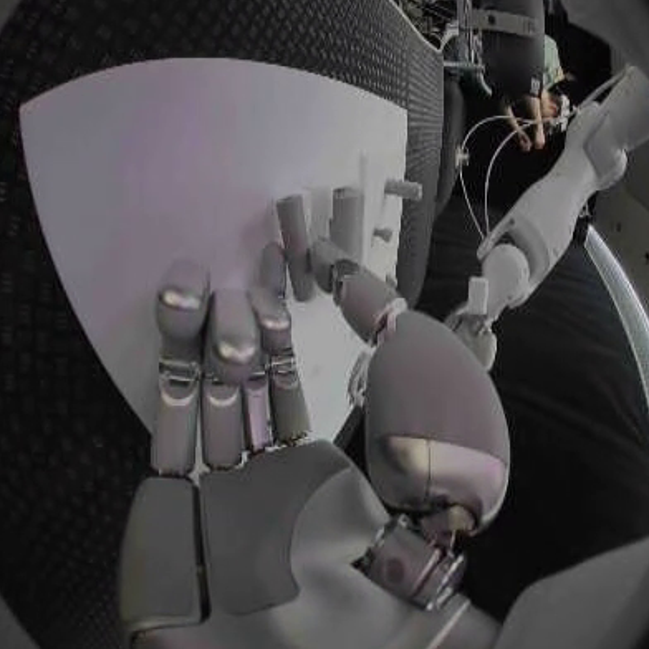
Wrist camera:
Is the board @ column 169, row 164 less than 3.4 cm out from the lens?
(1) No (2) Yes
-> (1)
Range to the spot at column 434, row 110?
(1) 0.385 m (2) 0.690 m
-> (1)
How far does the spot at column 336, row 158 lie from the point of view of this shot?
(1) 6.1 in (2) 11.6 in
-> (1)
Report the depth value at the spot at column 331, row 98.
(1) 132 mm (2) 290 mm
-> (1)
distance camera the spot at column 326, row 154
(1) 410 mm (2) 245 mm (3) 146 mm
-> (3)
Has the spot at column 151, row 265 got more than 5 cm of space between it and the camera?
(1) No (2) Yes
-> (2)
